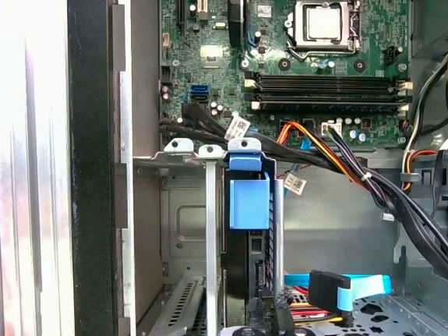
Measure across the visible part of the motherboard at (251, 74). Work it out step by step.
Physical span ≈ 24.2 cm
Edge pixels: (161, 74), (407, 74)
Span in pixels = 407 - 161 = 246 px
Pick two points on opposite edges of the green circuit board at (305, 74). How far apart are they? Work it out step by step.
Physical span ≈ 23.6 cm
Edge pixels: (168, 74), (407, 74)
Span in pixels = 407 - 168 = 239 px
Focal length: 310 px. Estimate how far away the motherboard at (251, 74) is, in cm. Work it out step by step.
Distance = focal length · physical span / span in pixels = 310 · 24.2 / 246 = 30.5 cm
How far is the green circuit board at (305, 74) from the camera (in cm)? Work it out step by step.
Distance = focal length · physical span / span in pixels = 310 · 23.6 / 239 = 30.6 cm
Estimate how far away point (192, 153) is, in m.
0.166
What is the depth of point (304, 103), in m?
0.280
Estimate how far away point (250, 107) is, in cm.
30.0
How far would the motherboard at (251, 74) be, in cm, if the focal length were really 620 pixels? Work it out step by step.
Distance = focal length · physical span / span in pixels = 620 · 24.2 / 246 = 61.0 cm
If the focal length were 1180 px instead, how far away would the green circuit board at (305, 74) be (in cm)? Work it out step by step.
Distance = focal length · physical span / span in pixels = 1180 · 23.6 / 239 = 116.5 cm
